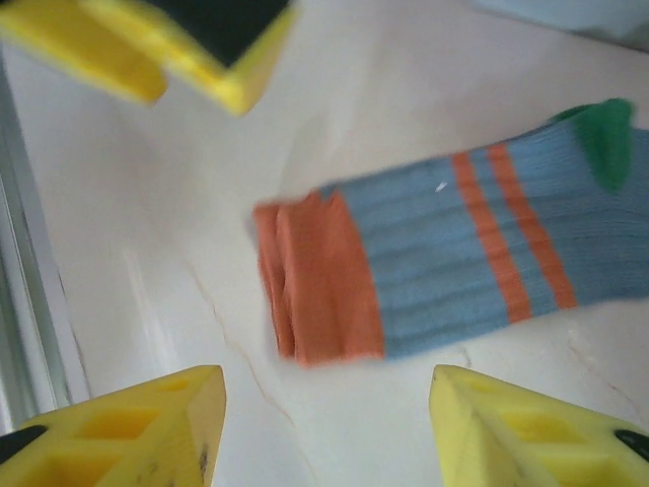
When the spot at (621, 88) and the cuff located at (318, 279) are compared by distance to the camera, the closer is the cuff located at (318, 279).
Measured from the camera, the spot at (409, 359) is 19 cm away.
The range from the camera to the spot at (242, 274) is 20 cm.
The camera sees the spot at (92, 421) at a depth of 7 cm.
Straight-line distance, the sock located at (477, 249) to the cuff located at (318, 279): 8 cm.
